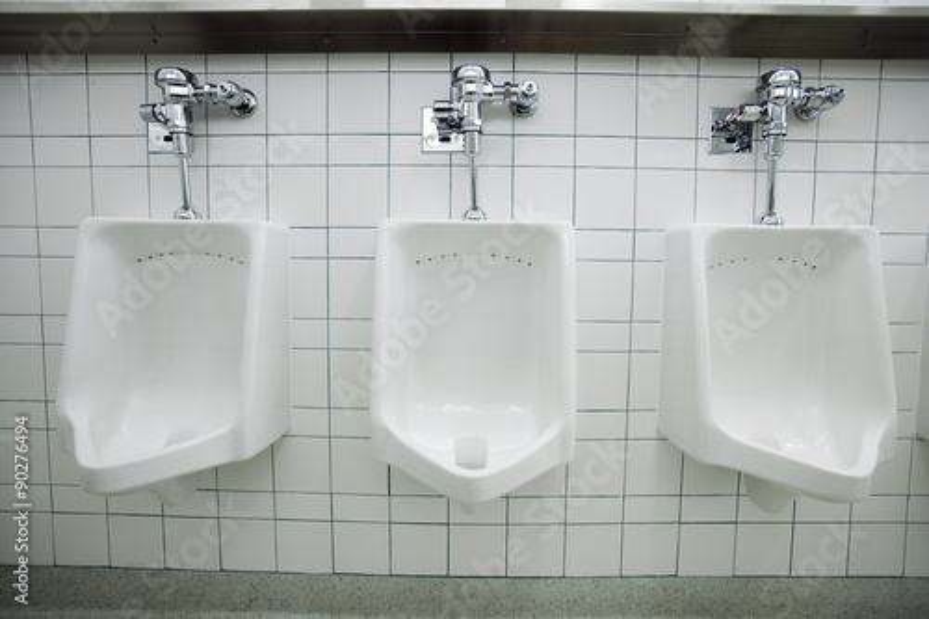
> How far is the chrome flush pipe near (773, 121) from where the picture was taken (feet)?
3.9
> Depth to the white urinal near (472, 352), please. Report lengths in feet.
4.1
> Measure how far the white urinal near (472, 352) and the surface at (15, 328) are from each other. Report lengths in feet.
3.7
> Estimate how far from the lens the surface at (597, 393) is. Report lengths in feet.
4.3
